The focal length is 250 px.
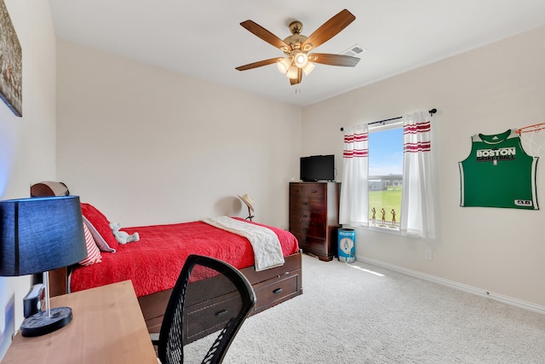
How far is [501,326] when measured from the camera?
2.13 metres

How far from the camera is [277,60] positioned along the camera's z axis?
2383mm

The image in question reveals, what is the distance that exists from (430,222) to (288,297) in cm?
194

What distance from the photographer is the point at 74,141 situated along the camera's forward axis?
8.93 ft

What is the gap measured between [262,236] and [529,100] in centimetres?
295

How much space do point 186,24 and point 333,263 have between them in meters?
3.51

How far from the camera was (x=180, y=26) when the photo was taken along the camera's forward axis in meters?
2.40

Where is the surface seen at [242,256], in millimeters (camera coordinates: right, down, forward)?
(-283, 694, 2316)

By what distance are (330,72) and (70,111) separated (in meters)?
3.17

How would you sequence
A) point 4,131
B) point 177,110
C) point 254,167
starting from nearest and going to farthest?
point 4,131, point 177,110, point 254,167

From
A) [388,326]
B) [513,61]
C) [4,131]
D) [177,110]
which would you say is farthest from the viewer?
[177,110]

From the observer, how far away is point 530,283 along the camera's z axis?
2.40 metres

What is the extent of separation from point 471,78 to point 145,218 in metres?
4.21

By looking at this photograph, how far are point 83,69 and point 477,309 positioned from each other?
483 cm

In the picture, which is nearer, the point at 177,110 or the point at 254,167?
the point at 177,110

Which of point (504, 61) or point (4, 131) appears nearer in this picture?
point (4, 131)

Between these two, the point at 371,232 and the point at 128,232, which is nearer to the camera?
the point at 128,232

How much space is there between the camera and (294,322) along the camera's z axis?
219cm

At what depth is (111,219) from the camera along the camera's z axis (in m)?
2.93

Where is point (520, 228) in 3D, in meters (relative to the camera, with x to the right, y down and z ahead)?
(2.48, 0.46, 2.47)

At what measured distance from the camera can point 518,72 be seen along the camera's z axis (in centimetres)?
248

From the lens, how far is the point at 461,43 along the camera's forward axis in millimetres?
2688

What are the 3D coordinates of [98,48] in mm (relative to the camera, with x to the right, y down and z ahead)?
(-1997, -1534, 2836)
